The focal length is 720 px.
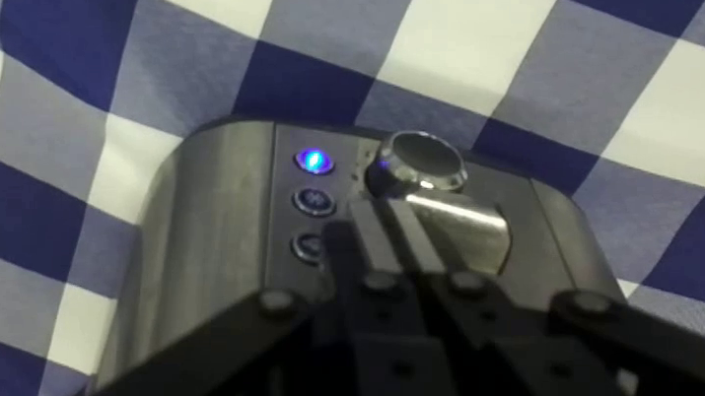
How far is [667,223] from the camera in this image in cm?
28.4

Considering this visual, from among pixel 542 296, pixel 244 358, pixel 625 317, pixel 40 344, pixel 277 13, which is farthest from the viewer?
pixel 40 344

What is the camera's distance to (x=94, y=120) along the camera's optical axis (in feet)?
0.819

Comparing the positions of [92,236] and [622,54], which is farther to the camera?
[92,236]

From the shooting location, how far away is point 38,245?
0.904ft

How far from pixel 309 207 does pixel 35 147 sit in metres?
0.121

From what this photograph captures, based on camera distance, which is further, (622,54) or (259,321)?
(622,54)

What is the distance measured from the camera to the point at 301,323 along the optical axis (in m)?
0.117

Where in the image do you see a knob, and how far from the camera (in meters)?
[423,159], 0.206 meters

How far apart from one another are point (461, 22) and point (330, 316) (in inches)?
5.56

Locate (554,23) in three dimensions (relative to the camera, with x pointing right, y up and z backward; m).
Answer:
(0.064, 0.056, -0.243)

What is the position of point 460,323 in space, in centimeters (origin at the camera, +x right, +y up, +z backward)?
(1.7, -2.0, -12.2)

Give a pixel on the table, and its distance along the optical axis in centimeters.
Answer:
[190,51], 23.9 centimeters

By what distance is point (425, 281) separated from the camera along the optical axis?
0.448ft

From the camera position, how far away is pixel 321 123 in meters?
0.255

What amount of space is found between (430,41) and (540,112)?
47mm

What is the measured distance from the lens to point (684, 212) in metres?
0.282

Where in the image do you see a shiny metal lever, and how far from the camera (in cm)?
(467, 226), 19.7 cm

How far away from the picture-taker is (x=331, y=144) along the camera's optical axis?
0.219 meters

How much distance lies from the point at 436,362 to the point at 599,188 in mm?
190
